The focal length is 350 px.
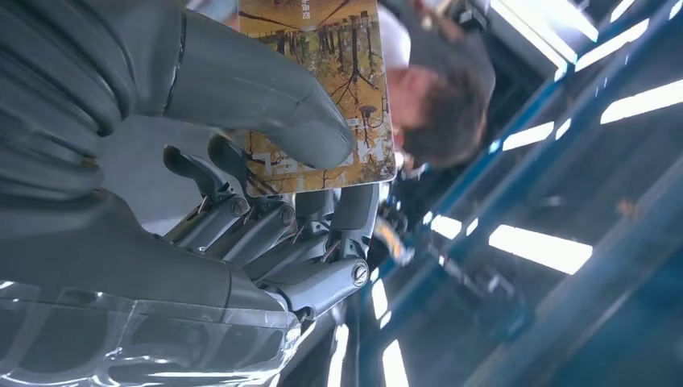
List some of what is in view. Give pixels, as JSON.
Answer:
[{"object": "card", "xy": [338, 48]}]

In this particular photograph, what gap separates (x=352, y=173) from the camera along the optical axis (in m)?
0.133
